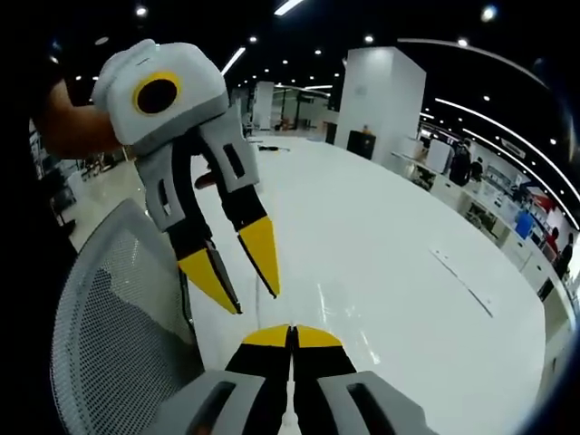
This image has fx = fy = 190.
1. the camera and the white table at [390, 263] less than 10 inches apart? (yes/no)
No.
2. Checking: how far is the chair at [184, 304] from my camera right now, in inches?
10.4
3. Pick the farther one: point [453, 206] or point [166, 293].
point [453, 206]
4. From the camera's point of view, which is nearer: point [237, 169] or point [314, 80]?
point [237, 169]
5. What is the Euclidean distance between the chair at [184, 304] and point [277, 242], in inches?
8.8
6. Say the depth of point [277, 242]. Answer in inches.
15.9
7. Depth to point [313, 343], please. Answer in inches.
3.3
